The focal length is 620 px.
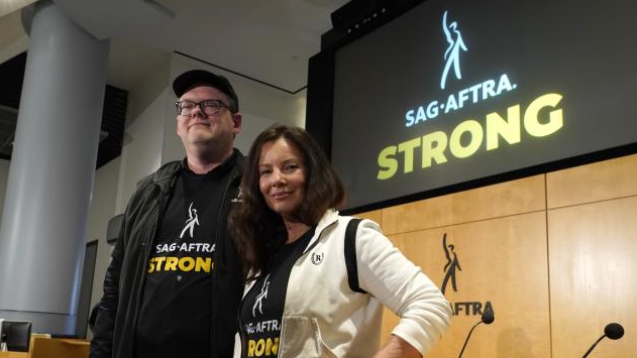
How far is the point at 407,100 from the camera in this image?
4935 millimetres

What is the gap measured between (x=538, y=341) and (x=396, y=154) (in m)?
1.88

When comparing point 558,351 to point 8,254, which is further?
point 8,254

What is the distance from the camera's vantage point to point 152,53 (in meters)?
7.43

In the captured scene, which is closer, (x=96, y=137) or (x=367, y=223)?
(x=367, y=223)

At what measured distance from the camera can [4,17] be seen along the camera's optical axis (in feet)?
21.6

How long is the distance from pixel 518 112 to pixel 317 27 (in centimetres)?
298

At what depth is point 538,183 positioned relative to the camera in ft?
12.3

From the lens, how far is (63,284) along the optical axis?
533 cm

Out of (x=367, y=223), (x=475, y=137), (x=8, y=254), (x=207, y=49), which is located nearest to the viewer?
(x=367, y=223)

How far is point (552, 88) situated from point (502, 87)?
1.29ft

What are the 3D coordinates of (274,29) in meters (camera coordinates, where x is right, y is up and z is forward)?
(-0.47, 1.58, 6.52)

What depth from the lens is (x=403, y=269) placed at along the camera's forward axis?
1211mm

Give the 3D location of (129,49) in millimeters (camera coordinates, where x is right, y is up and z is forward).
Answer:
(-2267, 1552, 7386)

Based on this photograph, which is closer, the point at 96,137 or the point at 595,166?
the point at 595,166

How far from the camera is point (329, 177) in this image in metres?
1.44

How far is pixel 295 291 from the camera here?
1.28 m

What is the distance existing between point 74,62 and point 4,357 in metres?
3.11

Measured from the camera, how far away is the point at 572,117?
368cm

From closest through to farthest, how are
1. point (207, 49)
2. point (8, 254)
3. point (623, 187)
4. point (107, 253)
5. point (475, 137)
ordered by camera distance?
point (623, 187) → point (475, 137) → point (8, 254) → point (207, 49) → point (107, 253)

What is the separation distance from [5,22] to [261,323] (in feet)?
21.5

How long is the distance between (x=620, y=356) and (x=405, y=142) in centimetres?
224

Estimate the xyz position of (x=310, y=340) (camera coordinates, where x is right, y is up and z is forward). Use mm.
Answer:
(-16, -321, 1221)
